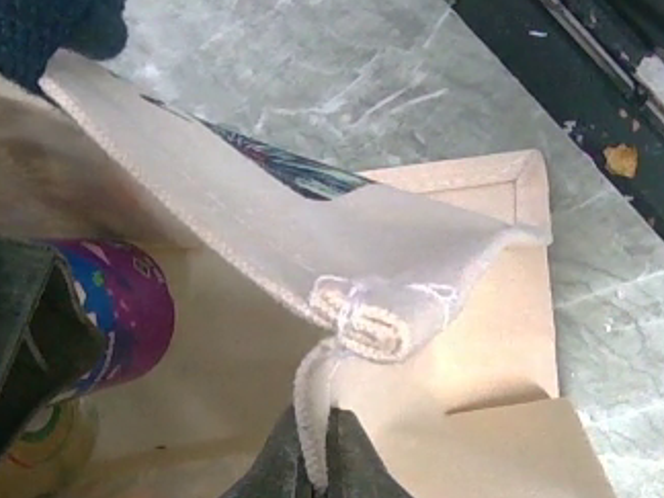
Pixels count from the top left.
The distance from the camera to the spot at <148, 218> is 336 millimetres.
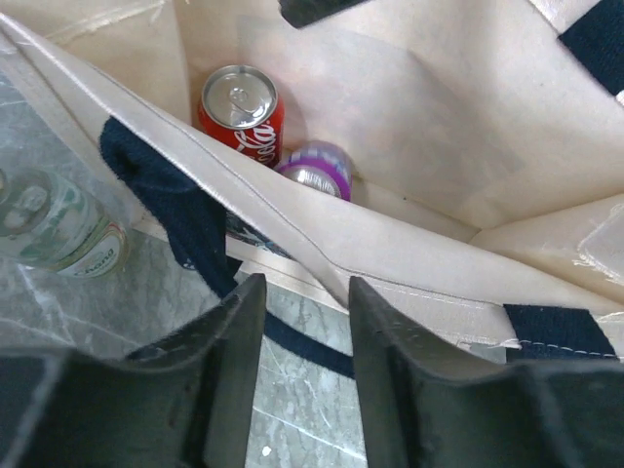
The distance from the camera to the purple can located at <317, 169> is 273 millimetres.
